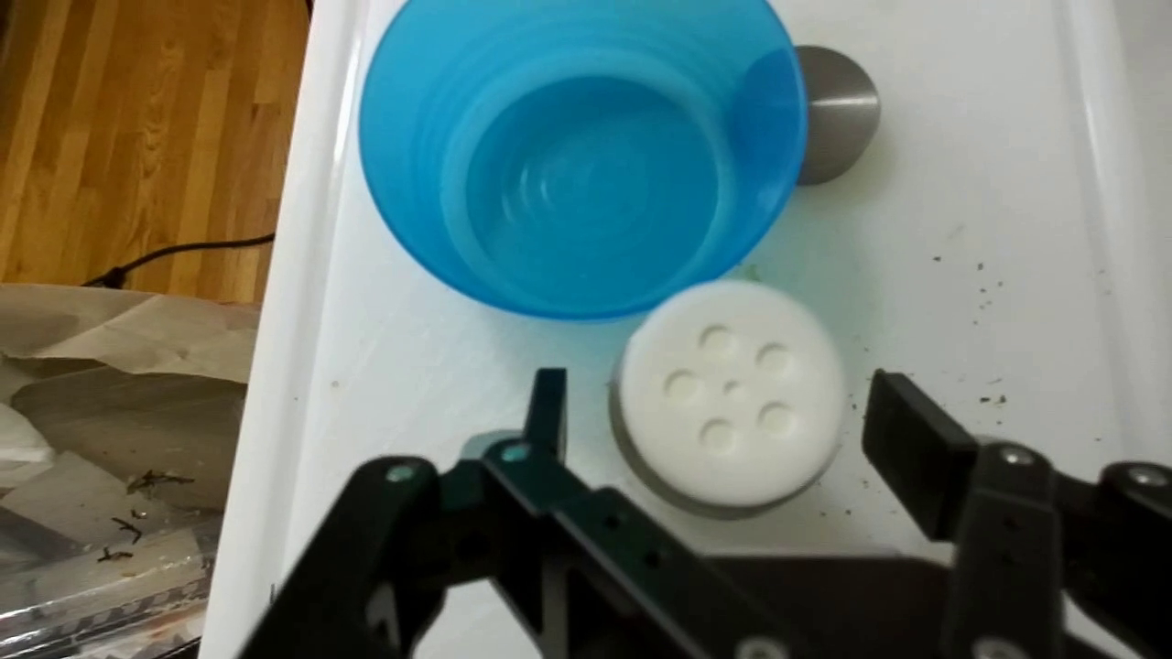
Left/right direction to push the bowl at [413, 175] to the bottle: right.
Pushing the bottle to the bowl at [413, 175] moves it, in depth from the camera, farther
In image terms, the vertical direction the bowl at [413, 175] must move to reach the bottle is down.
